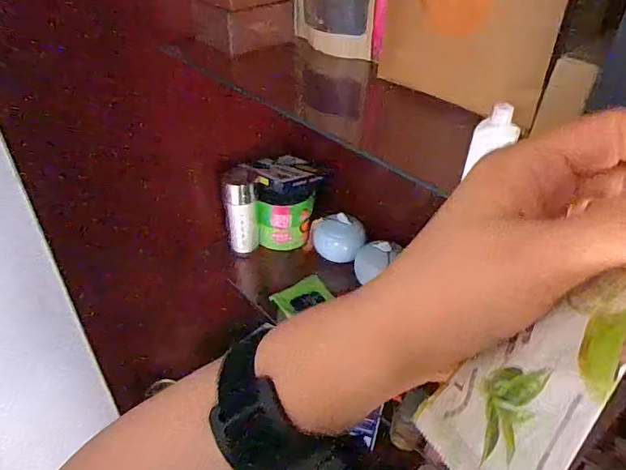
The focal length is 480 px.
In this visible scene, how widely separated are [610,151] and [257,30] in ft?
2.27

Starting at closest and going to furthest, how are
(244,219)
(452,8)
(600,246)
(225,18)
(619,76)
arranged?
1. (600,246)
2. (619,76)
3. (452,8)
4. (225,18)
5. (244,219)

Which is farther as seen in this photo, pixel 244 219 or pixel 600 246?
pixel 244 219

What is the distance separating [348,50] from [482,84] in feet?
0.82

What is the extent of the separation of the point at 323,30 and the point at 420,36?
228 mm

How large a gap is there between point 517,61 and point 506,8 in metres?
0.06

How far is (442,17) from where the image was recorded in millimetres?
567

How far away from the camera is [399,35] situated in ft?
1.97

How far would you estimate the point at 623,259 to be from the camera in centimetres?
14.9

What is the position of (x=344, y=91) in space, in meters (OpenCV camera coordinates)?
(0.053, -0.244, 0.826)

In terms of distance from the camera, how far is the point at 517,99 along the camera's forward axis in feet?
1.92

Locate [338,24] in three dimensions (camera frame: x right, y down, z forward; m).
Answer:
(0.039, -0.323, 0.744)

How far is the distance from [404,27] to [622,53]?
0.940 ft

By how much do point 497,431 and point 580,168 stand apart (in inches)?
3.80

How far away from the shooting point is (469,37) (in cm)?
57.4

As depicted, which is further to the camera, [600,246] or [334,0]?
[334,0]

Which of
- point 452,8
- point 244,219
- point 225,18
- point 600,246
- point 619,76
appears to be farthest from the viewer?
point 244,219

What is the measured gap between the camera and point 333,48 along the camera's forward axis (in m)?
0.78

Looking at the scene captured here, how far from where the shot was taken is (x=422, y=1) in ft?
1.85

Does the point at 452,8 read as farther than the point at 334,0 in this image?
No

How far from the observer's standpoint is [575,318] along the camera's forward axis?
153 mm

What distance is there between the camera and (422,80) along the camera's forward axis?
2.030 feet

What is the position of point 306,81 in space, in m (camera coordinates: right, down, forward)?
(-0.011, -0.267, 0.842)
